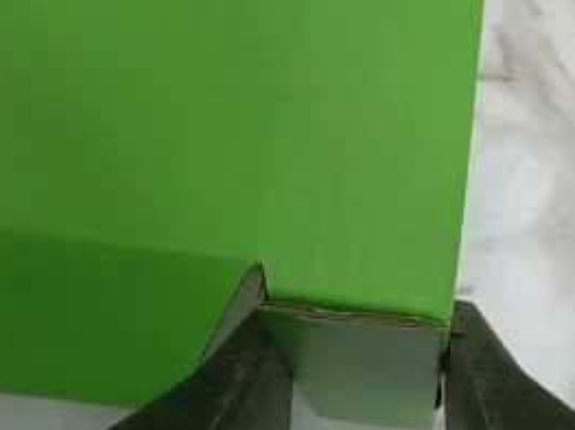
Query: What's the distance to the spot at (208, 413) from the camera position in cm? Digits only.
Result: 9.7
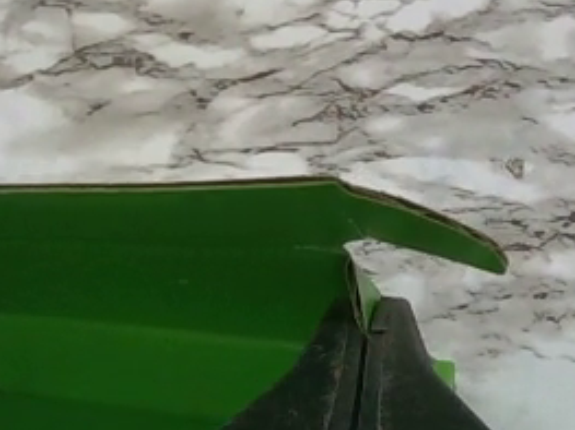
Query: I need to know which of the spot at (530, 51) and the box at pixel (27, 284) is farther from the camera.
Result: spot at (530, 51)
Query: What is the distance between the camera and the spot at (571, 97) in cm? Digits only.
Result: 23.3
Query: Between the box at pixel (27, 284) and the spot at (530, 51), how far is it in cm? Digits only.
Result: 15.1
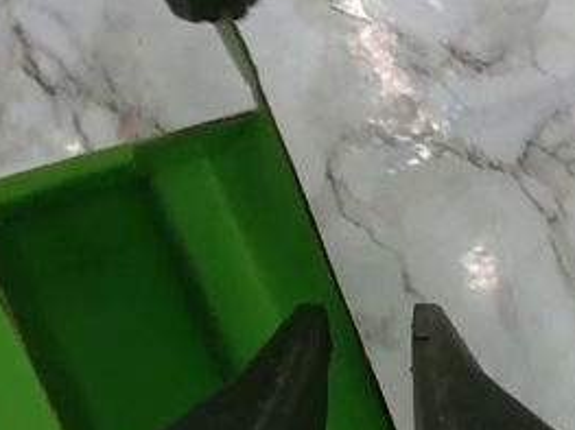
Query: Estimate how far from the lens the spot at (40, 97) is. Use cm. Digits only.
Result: 29.9
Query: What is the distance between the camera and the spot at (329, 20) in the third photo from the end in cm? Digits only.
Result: 12.7
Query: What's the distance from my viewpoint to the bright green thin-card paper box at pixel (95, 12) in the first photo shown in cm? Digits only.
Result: 13.2
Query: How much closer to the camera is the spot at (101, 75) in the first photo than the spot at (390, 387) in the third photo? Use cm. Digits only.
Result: 12.9
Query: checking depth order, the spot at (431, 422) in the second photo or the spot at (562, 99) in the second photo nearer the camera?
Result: spot at (431, 422) in the second photo
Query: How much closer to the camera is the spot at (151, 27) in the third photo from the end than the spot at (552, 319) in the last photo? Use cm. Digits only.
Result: 12.4
